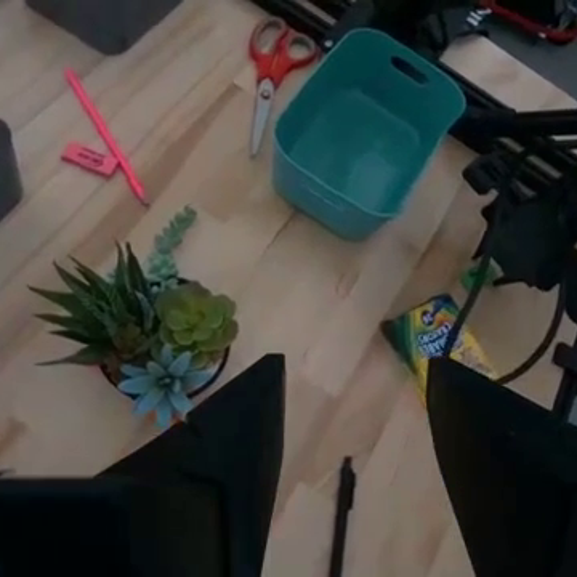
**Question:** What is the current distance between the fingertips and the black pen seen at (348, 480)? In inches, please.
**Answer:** 14.7in

